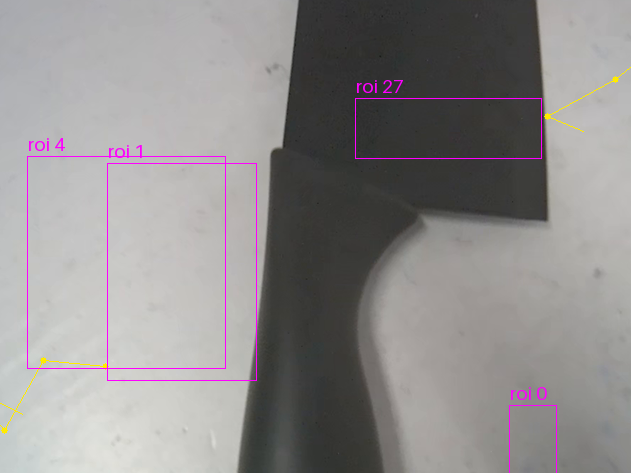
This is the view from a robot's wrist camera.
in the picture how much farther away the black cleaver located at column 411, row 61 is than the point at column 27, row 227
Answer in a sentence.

Depth-wise, the black cleaver located at column 411, row 61 exceeds the point at column 27, row 227 by 26 millimeters.

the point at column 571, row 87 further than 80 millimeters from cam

yes

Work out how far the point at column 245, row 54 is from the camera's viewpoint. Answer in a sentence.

The point at column 245, row 54 sits 138 millimeters from the camera.

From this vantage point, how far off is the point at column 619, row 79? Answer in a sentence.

The estimated depth of the point at column 619, row 79 from the camera is 145 millimeters.

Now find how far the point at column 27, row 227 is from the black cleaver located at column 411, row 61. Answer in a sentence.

Between the black cleaver located at column 411, row 61 and the point at column 27, row 227, the distance is 109 millimeters.

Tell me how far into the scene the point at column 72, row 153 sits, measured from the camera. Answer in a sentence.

The distance from the camera to the point at column 72, row 153 comes out to 123 millimeters.

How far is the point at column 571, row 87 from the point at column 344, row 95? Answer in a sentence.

Taking depth into account, the point at column 571, row 87 and the point at column 344, row 95 are 59 millimeters apart.

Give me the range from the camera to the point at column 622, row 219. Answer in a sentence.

The distance from the camera to the point at column 622, row 219 is 130 millimeters.

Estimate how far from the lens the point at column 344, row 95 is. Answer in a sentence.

The point at column 344, row 95 sits 135 millimeters from the camera.

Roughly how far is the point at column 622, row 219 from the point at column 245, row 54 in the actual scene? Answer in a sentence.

Taking depth into account, the point at column 622, row 219 and the point at column 245, row 54 are 104 millimeters apart.

